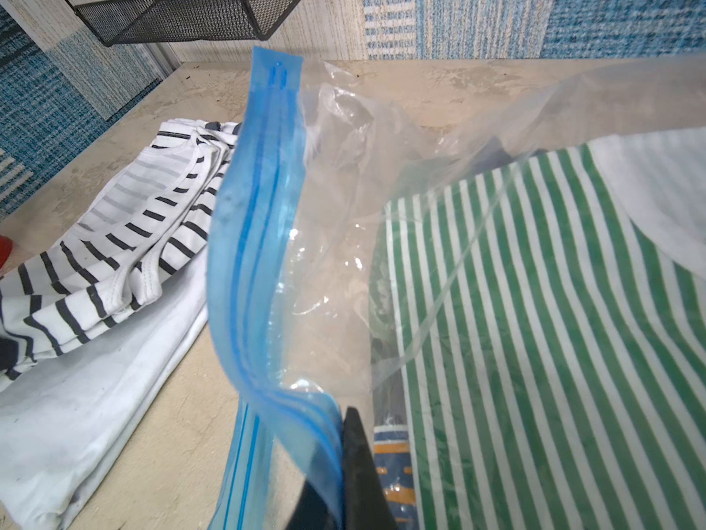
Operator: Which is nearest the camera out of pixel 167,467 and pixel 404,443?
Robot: Pixel 404,443.
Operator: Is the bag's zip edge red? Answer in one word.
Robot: No
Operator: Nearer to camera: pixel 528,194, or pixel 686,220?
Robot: Pixel 686,220.
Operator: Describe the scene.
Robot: A clear plastic bag with a blue zip edge lies open on a worn beige surface, with green and white striped fabric inside it. To the left are a black and white striped garment and some plain white fabric. A black mesh basket and a blue and white patterned backdrop are at the back, and a dark gripper reaches in from the bottom.
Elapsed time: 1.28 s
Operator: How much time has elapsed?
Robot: 1.28 seconds
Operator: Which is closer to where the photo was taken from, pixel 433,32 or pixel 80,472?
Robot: Pixel 80,472.
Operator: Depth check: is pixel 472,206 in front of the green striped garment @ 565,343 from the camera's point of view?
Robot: No.
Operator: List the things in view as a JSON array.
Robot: ["clear plastic bag with blue zip edge", "green and white striped fabric", "black and white striped garment", "plain white fabric", "black mesh basket", "blue and white patterned backdrop", "beige surface", "black gripper"]
